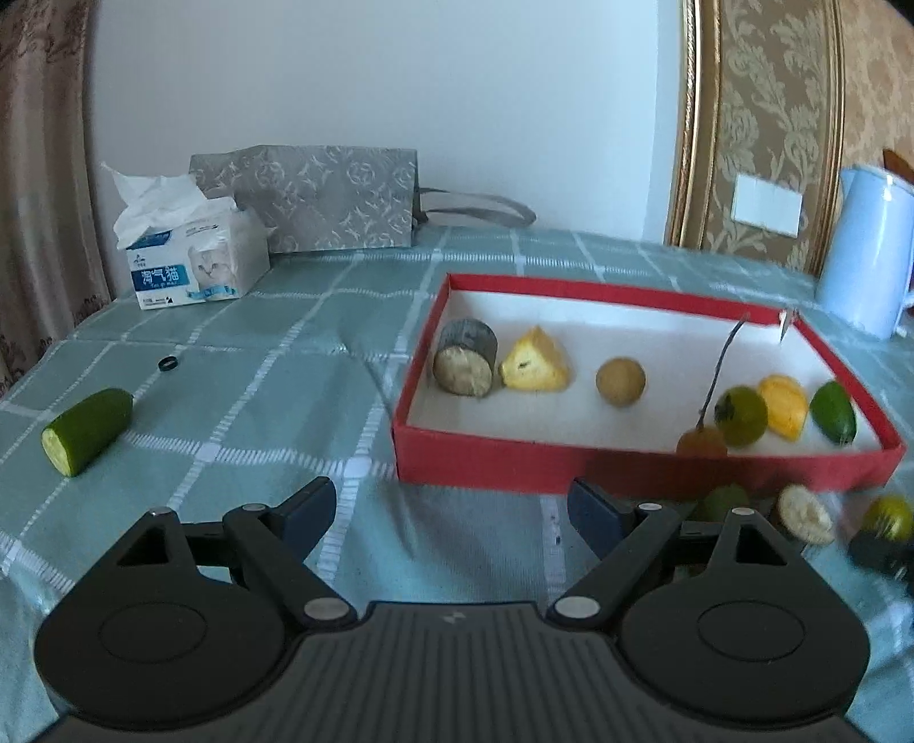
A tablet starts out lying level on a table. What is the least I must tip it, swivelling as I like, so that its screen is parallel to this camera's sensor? 57 degrees.
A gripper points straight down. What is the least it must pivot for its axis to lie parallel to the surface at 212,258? 2 degrees.
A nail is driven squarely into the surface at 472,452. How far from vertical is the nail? 88 degrees.
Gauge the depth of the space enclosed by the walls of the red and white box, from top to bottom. 1.2 in.
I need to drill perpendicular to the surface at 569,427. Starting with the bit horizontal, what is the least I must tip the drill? 89 degrees.
